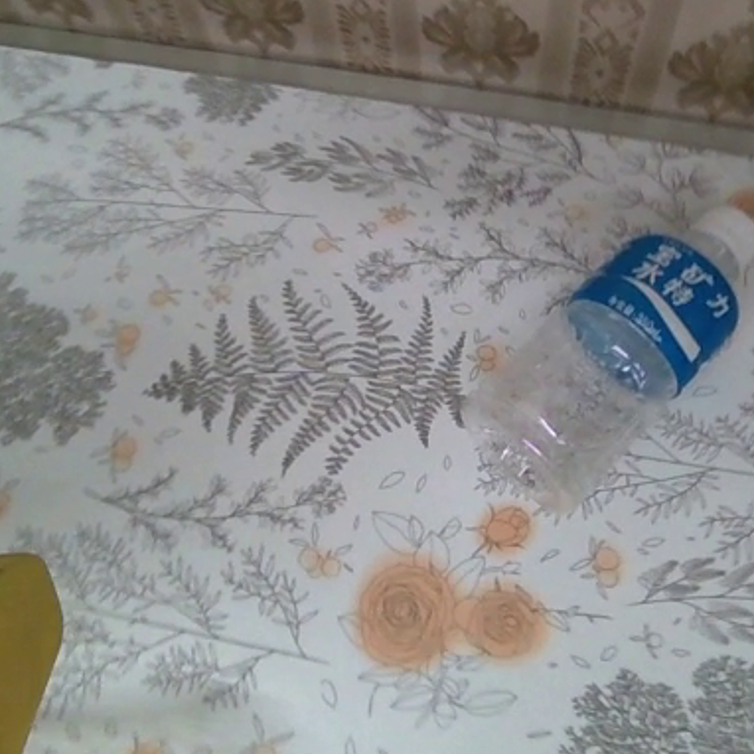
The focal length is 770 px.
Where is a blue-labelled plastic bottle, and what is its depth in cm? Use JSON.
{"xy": [557, 415], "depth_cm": 36.4}
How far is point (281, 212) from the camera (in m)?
0.423
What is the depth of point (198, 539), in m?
0.346
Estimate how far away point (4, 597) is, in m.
0.082
